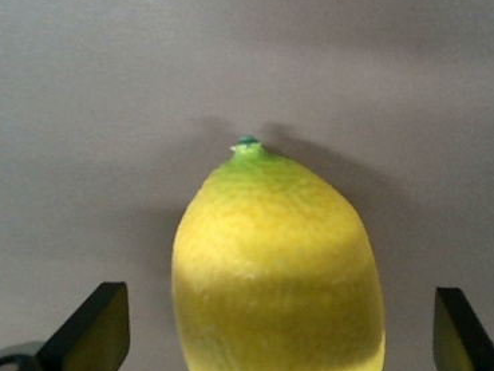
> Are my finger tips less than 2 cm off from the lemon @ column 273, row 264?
nope
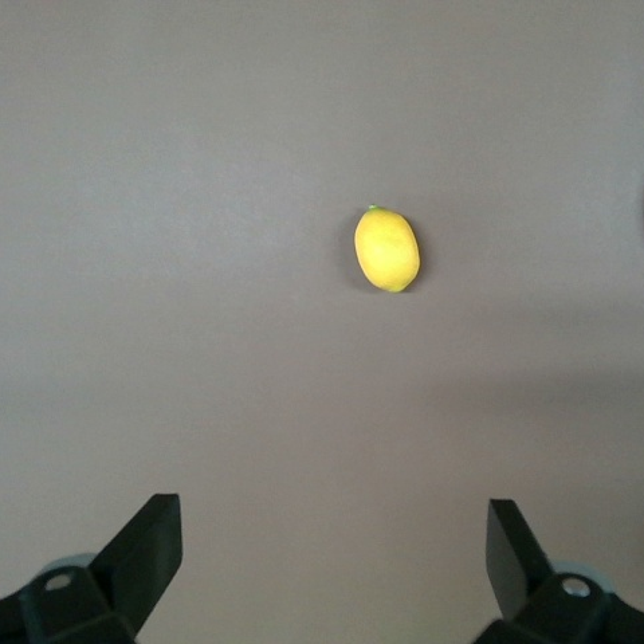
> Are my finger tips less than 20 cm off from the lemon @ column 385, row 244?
nope
